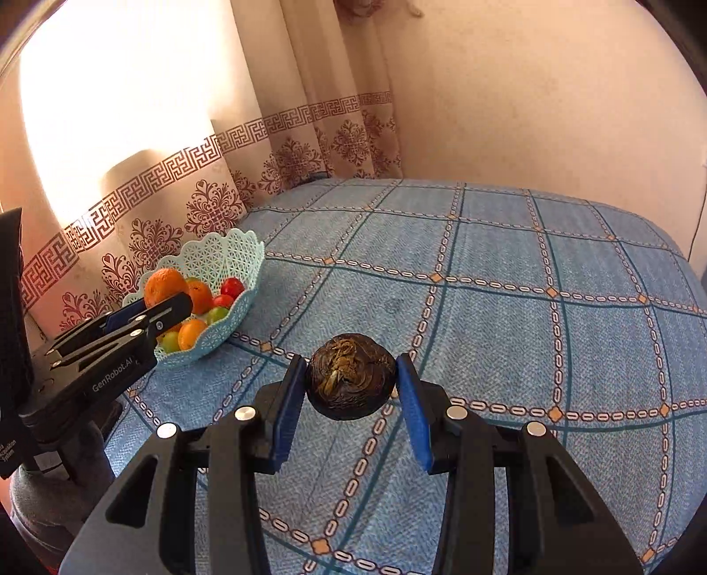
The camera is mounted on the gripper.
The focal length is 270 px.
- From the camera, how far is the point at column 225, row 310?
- 258 mm.
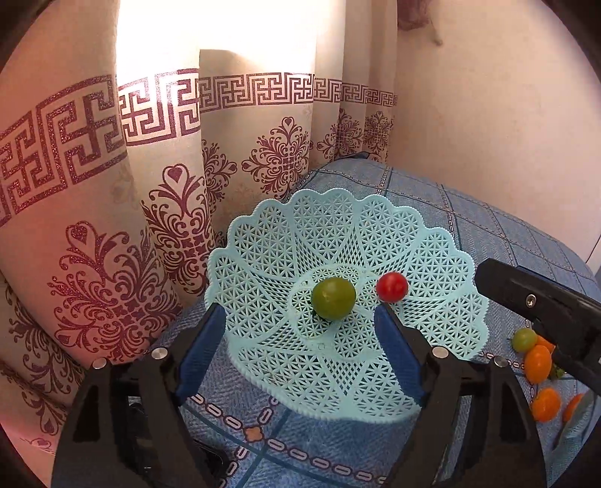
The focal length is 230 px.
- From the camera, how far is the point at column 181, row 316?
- 175 mm.
